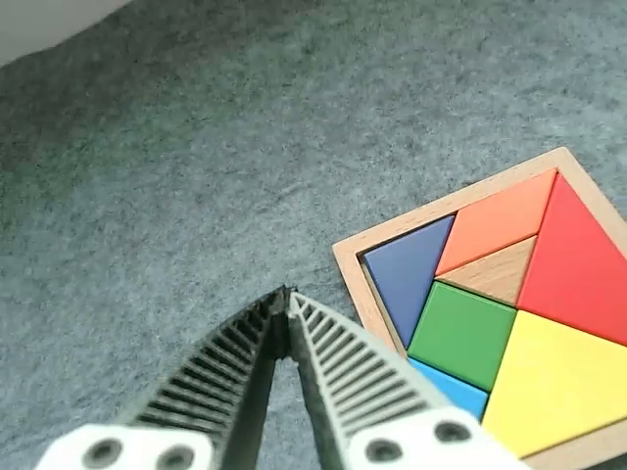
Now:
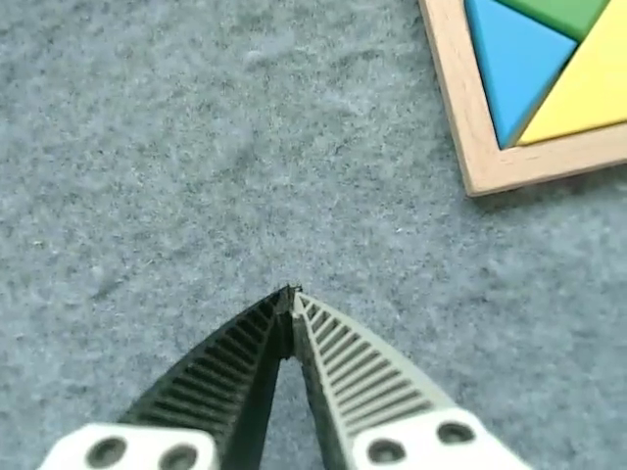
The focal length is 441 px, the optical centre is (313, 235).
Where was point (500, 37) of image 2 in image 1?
hidden
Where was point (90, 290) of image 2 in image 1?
out of view
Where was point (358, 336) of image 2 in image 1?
on the gripper
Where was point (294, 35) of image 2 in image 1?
[293, 388]
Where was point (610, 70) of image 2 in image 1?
[512, 411]
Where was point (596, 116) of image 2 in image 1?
[510, 446]
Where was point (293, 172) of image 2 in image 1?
out of view
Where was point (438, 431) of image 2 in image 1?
on the gripper
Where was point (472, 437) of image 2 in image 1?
on the gripper
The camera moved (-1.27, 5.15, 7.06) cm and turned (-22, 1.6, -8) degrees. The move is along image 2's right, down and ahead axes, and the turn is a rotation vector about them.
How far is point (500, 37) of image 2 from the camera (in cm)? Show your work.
Match in image 1: hidden, so can't triangulate
Depth ≈ 12.3 cm
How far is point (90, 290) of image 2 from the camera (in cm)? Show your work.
Match in image 1: out of view, so can't triangulate
Depth ≈ 15.0 cm
